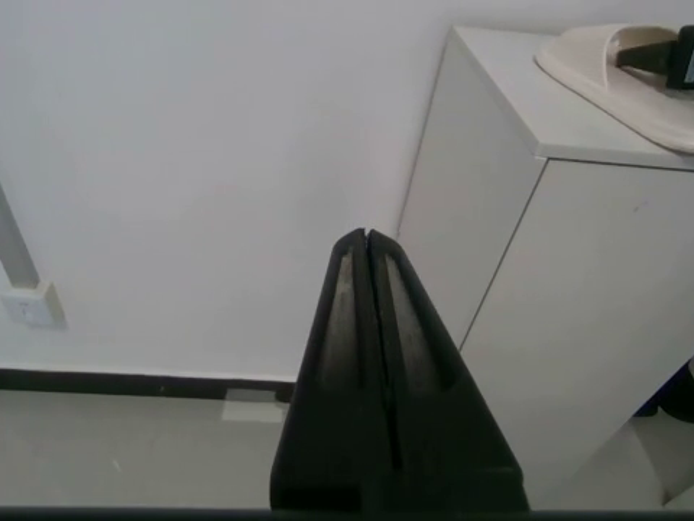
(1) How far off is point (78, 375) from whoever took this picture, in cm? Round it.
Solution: 85 centimeters from the camera.
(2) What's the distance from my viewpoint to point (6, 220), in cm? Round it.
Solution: Estimated at 62 centimeters.
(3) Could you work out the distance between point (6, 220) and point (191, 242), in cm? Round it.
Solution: I'd say 25 centimeters.
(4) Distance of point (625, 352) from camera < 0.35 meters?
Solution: no
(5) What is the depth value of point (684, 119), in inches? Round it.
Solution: 12 inches.
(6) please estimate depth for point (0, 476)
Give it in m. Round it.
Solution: Approximately 0.77 meters.
